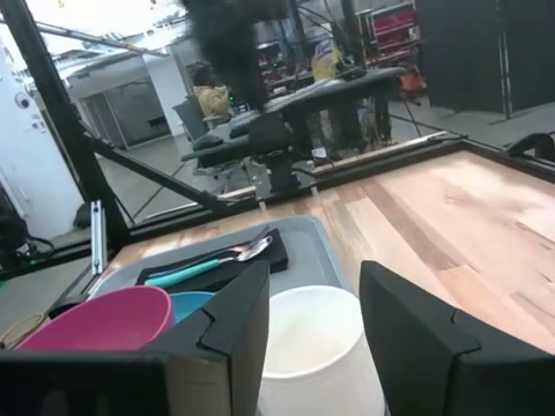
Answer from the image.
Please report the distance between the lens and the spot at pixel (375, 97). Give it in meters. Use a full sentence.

Seen from the camera, the spot at pixel (375, 97) lies at a depth of 1.34 m.

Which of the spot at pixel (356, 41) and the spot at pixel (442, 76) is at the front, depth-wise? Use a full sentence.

Between the spot at pixel (356, 41) and the spot at pixel (442, 76), the one that comes first in depth is the spot at pixel (356, 41).

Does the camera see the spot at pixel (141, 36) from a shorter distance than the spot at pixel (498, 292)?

no

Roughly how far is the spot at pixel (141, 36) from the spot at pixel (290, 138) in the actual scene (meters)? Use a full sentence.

The vector from the spot at pixel (141, 36) to the spot at pixel (290, 138) has a length of 4.24 m.

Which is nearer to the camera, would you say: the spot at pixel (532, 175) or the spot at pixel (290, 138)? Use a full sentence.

Depth-wise, of the spot at pixel (532, 175) and the spot at pixel (290, 138), the nearer is the spot at pixel (532, 175).

